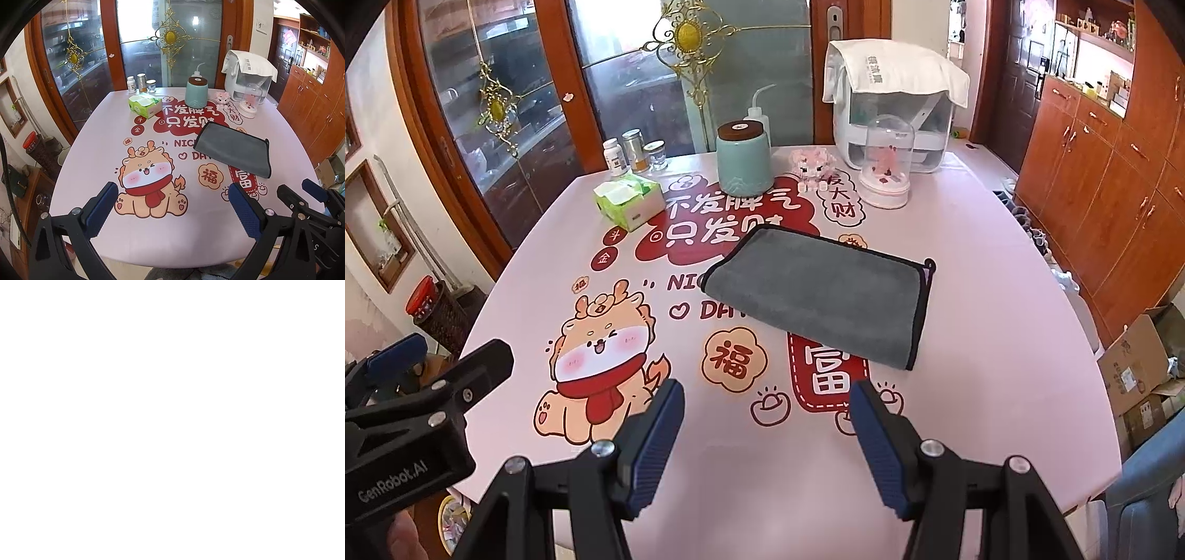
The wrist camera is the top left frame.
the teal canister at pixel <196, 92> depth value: 558mm
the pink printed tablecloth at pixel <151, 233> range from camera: 286mm
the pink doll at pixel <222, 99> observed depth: 593mm
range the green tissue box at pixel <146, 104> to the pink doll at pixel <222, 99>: 368mm
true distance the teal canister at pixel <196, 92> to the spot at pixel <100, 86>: 743mm
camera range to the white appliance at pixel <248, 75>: 552mm
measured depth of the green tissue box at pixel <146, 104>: 540mm
